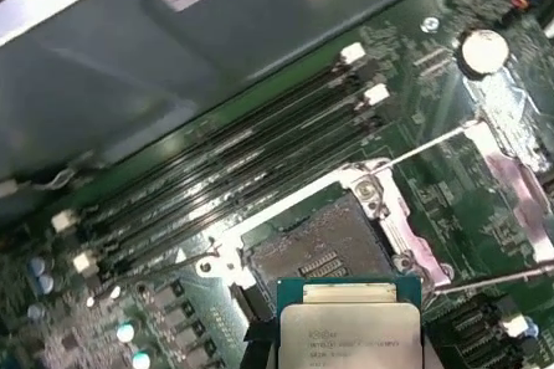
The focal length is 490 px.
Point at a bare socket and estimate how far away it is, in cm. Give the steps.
Location: (319, 250)
Edges: (268, 289), (373, 229)
Apparent span = √((373 − 268)² + (289 − 229)²) = 121 px
Real span ≈ 5.5 cm
Depth = focal length × real span / apparent span = 490 × 5.5 / 121 = 22.3 cm
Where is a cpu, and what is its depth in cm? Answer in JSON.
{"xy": [353, 359], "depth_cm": 14.2}
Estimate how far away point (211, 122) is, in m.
0.231
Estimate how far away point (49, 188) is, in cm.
21.5
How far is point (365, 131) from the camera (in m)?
0.223
